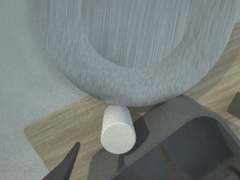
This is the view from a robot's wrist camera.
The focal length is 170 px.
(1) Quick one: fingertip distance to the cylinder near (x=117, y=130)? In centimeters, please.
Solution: 1.5 centimeters in a straight line.
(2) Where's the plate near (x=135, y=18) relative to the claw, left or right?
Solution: Right for the plate near (x=135, y=18).
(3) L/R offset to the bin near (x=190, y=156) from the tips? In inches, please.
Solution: Maybe 4.3 inches right.
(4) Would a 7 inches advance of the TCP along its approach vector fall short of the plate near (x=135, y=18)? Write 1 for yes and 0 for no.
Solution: 0
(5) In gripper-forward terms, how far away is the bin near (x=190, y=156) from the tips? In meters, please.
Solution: I'd say 0.075 meters.
